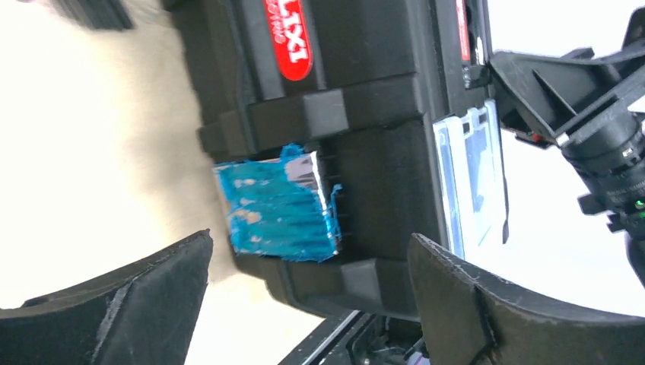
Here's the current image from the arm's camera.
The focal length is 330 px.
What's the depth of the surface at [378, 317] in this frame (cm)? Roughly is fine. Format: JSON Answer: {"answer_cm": 47}
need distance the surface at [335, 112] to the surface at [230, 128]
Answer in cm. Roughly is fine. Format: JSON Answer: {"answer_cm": 7}
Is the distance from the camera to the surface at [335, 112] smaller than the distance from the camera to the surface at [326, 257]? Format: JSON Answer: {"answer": true}
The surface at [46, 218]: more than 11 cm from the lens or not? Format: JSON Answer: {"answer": true}
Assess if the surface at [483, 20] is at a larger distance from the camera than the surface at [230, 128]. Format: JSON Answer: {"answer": true}
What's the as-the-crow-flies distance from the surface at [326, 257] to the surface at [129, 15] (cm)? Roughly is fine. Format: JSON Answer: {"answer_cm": 24}
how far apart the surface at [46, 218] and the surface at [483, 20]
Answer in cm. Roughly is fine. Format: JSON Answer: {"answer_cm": 34}
